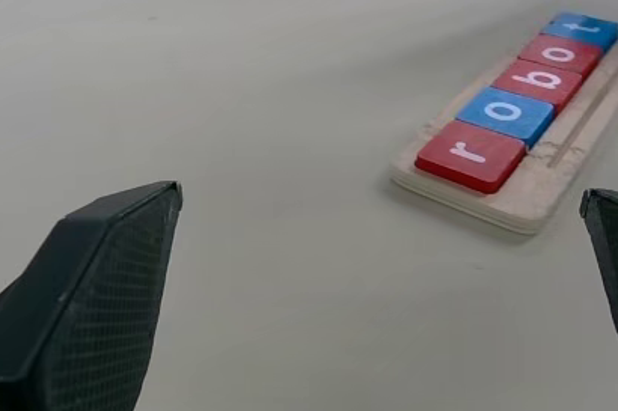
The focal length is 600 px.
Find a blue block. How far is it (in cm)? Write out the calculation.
Pixel: (510, 113)
Edges: (472, 100), (546, 127)
Size in pixels = √((546 − 472)² + (127 − 100)²) = 79 px
True size ≈ 3.0 cm
Depth = focal length × true size / size in pixels = 600 × 3.0 / 79 = 22.8 cm
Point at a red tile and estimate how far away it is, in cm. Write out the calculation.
Pixel: (472, 157)
Edges: (432, 141), (511, 170)
Size in pixels = √((511 − 432)² + (170 − 141)²) = 84 px
True size ≈ 2.9 cm
Depth = focal length × true size / size in pixels = 600 × 2.9 / 84 = 20.7 cm
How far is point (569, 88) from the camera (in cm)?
23.4
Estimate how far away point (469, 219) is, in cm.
18.9
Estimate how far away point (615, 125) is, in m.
0.227
